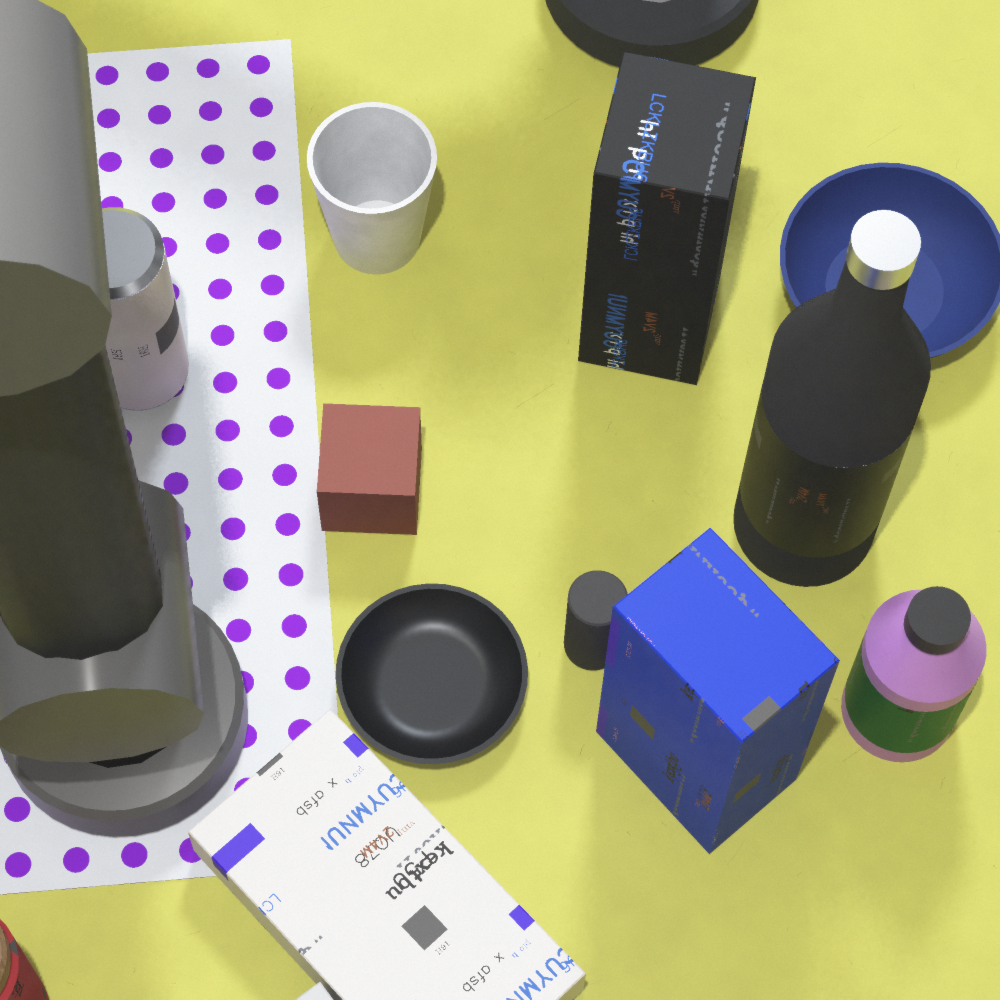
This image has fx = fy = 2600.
What distance separates the cup located at <371, 176> from the camera? Use m. Answer: 1.45 meters
Say how far the bowl located at <945, 259> is from the cube located at <369, 469>. Use m. Answer: 0.35 meters
Compare the bowl located at <945, 259> with the point at <703, 768>: which one is closer to the camera? Answer: the point at <703, 768>
